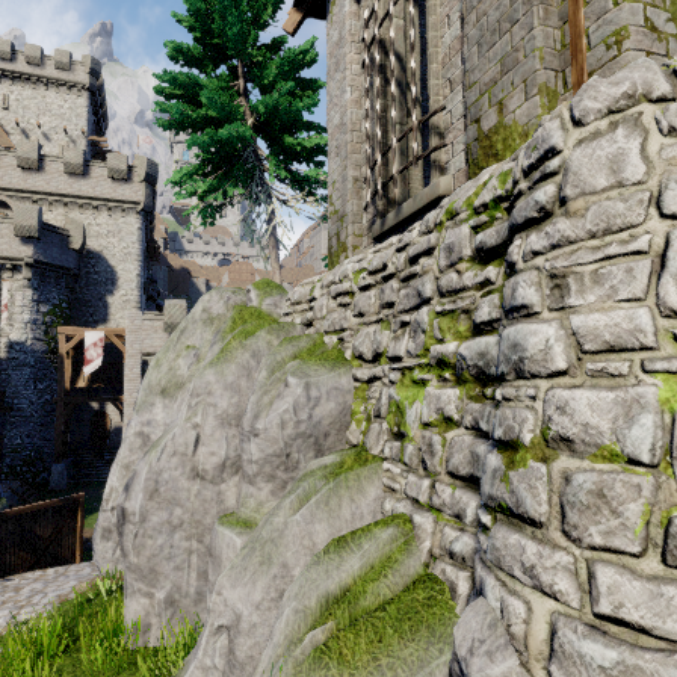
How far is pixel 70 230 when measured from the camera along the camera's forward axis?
104 feet

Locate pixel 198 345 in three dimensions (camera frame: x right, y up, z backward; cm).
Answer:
(-335, -17, -1121)

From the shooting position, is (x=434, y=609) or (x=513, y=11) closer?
(x=434, y=609)

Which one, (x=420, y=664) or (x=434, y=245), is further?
(x=434, y=245)

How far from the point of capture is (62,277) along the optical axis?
104ft

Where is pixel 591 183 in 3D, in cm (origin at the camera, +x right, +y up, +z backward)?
(139, 86, -283)

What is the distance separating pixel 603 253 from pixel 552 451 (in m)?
1.06

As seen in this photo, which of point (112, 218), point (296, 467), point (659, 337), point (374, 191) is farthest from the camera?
point (112, 218)

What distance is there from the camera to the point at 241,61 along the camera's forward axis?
13978mm

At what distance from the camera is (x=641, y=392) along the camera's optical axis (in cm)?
229

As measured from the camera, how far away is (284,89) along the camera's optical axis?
39.6 feet

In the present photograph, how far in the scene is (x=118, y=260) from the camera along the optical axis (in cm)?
3528

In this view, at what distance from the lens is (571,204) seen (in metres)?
2.89

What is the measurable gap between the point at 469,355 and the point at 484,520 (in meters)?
1.31

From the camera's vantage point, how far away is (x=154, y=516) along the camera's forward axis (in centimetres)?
594

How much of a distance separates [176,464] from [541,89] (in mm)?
5714

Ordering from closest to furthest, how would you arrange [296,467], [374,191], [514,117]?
[514,117], [296,467], [374,191]

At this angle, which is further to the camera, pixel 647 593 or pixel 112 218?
pixel 112 218

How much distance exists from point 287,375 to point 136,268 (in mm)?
33839

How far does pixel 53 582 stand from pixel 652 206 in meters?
12.2

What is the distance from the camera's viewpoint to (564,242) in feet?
9.39

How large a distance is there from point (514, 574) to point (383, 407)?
2.76 metres

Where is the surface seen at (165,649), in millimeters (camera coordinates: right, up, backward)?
(-2000, -3565, -5331)
